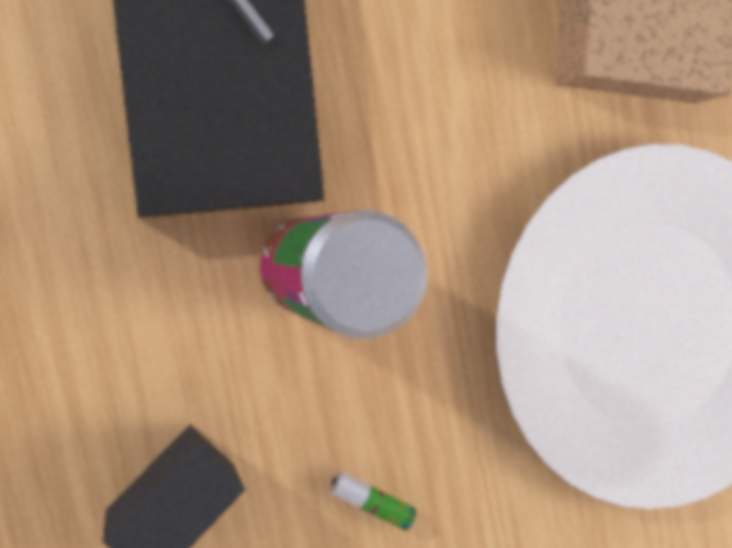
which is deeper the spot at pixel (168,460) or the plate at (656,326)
the plate at (656,326)
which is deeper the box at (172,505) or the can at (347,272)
the box
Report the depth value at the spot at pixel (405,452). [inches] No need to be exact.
20in
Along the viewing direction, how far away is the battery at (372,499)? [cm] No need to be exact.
50cm
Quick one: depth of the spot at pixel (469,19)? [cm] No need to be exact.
51cm
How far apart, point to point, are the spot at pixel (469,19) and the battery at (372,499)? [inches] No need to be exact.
11in
